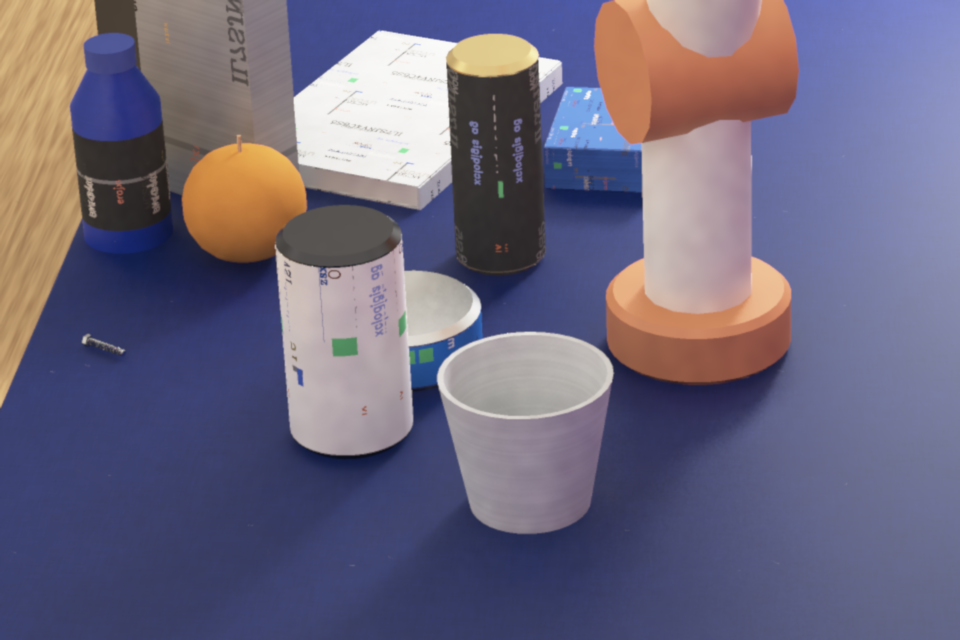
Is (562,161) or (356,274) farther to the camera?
(562,161)

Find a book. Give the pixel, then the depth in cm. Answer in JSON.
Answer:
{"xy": [384, 121], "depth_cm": 210.7}

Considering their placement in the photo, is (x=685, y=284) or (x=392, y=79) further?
(x=392, y=79)

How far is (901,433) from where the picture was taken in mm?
1775

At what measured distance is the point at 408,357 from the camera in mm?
1776

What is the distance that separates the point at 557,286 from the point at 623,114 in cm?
17.8

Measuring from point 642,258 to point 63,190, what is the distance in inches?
70.49

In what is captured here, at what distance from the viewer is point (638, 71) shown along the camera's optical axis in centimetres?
175.2

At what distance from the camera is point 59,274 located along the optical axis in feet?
6.487

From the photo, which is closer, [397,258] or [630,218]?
[397,258]

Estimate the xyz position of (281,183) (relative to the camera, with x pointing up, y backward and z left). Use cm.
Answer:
(8.0, -194.9, 11.6)

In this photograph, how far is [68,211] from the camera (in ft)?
11.869

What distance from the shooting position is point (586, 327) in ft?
6.210

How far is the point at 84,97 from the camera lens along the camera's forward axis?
6.438 feet

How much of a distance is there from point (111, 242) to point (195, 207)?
0.239ft

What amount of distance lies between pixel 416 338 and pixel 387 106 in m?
0.341

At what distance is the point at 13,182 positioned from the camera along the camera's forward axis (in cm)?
368.7

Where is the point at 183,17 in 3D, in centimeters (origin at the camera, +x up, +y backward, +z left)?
(18.0, -199.4, 17.7)
